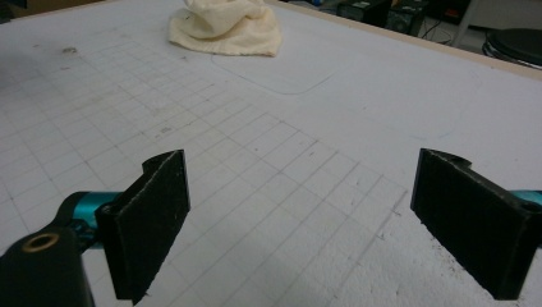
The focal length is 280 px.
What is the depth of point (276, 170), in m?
0.21
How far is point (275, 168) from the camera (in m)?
0.21
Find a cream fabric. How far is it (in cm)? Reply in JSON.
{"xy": [223, 27], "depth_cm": 35.4}
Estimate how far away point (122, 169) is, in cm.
20.7
